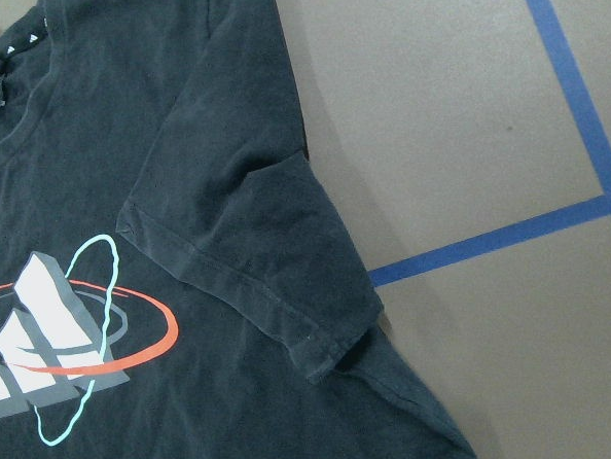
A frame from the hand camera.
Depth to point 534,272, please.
235 millimetres

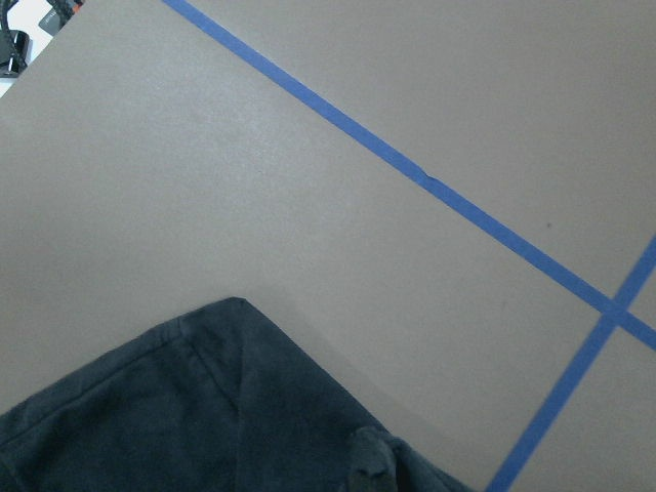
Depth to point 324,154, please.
302 millimetres

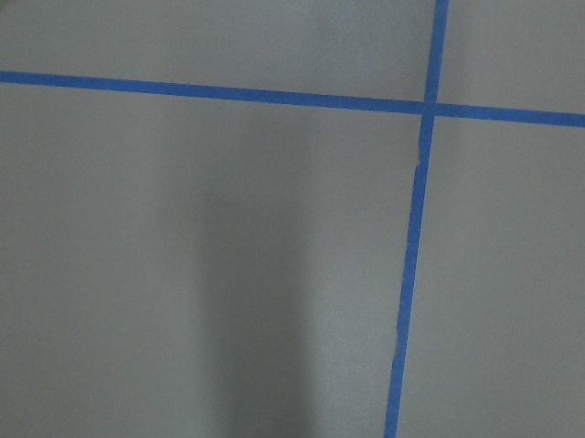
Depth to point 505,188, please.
336 millimetres

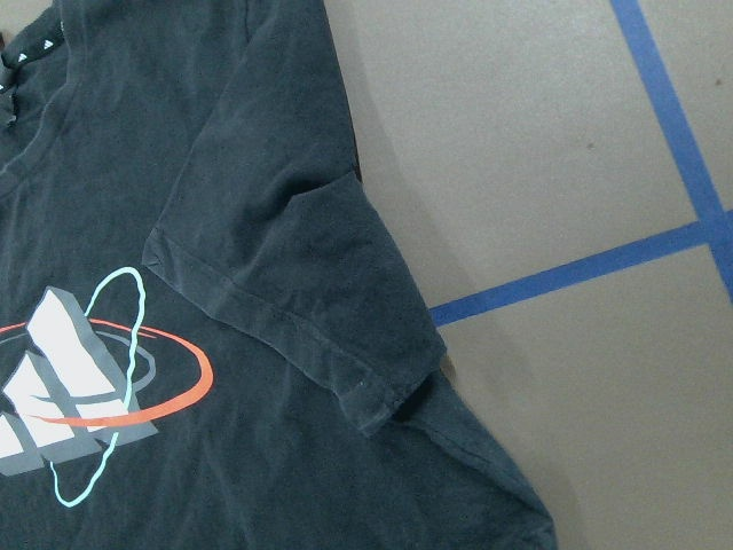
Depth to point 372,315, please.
247 millimetres

